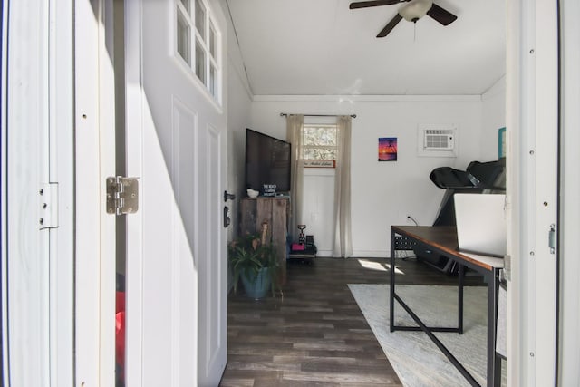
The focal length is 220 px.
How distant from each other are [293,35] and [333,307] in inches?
113

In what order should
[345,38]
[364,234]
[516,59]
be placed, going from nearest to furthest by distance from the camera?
[516,59] → [345,38] → [364,234]

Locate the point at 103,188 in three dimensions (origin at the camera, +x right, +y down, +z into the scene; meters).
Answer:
(-0.48, -0.01, 0.57)

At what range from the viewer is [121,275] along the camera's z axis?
0.74 meters

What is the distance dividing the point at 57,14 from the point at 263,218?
7.23 ft

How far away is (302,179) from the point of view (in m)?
3.70

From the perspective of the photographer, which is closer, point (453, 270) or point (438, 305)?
point (438, 305)

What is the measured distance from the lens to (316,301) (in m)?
2.22

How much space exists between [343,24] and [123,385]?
3070 millimetres

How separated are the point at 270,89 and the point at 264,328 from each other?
10.8ft

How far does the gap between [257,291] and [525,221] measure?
6.93 feet

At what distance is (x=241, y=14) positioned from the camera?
87.0 inches

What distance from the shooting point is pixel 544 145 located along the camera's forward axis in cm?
55

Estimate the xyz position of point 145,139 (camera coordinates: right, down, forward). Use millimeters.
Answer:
(-421, -158, 652)

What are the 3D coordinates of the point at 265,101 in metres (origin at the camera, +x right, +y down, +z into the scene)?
(-0.42, -1.53, 3.75)

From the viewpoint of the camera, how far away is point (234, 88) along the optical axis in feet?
8.80

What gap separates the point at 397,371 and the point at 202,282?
130cm

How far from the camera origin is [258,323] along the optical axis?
185 centimetres

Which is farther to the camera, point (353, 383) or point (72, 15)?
point (353, 383)

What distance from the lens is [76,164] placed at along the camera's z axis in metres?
0.50

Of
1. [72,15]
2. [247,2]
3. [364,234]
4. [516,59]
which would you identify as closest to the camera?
[72,15]

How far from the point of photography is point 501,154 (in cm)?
337

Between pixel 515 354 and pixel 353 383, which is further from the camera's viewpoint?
pixel 353 383
